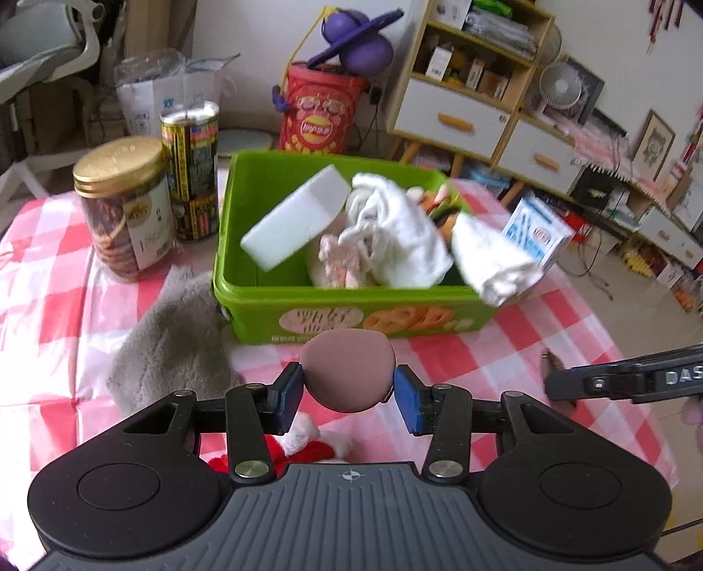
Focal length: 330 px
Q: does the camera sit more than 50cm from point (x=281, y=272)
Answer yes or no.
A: no
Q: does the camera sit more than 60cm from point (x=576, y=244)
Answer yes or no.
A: yes
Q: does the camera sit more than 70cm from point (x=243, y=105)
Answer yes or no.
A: yes
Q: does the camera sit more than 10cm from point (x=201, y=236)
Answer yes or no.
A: yes
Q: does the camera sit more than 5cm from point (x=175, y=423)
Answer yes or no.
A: yes
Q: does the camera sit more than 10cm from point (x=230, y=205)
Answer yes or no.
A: yes
